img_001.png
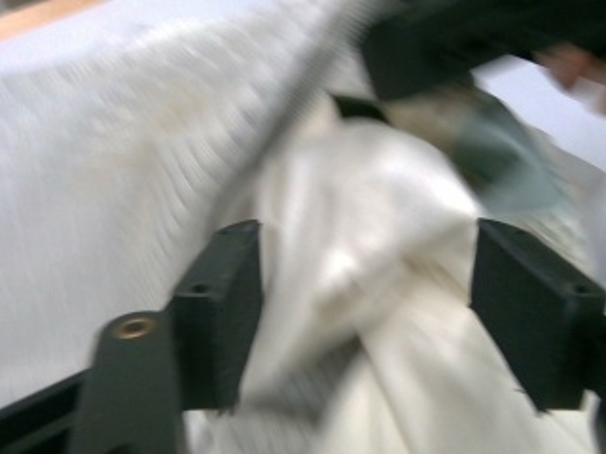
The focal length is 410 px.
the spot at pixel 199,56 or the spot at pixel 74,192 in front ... spot at pixel 74,192
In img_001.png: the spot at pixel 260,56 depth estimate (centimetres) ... 32.4
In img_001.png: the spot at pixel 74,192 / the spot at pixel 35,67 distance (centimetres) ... 15.0
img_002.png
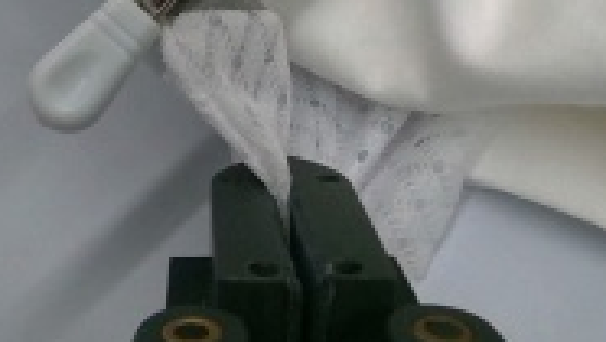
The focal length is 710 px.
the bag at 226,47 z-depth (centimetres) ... 9.8
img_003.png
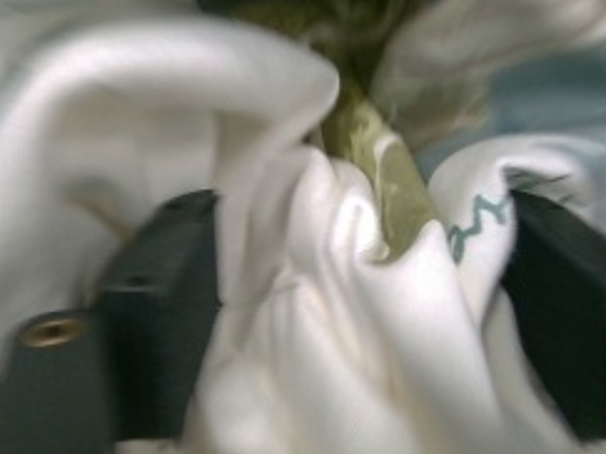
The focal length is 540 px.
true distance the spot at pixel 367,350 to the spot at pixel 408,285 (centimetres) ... 1.1
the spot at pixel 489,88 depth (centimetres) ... 9.6
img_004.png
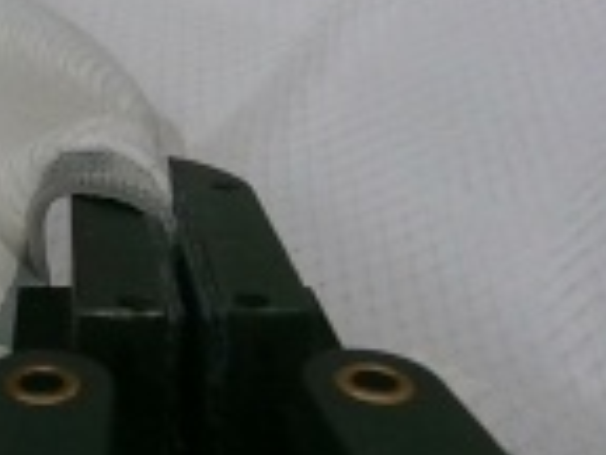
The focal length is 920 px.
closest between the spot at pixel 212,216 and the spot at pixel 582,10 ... spot at pixel 212,216
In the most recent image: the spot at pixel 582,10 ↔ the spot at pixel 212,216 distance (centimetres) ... 26.1
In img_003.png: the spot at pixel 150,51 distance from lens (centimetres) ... 8.9
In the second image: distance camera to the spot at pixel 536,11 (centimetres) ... 11.9
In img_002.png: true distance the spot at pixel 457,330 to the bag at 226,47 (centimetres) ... 4.8
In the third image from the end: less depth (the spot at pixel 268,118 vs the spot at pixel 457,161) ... spot at pixel 268,118
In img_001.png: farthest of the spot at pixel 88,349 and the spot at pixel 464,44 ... spot at pixel 88,349
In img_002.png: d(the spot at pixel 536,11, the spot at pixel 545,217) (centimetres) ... 4.1
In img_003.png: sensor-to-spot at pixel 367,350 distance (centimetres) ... 8.1
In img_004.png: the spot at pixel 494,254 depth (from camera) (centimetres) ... 24.7
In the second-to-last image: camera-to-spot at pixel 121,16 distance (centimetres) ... 9.6
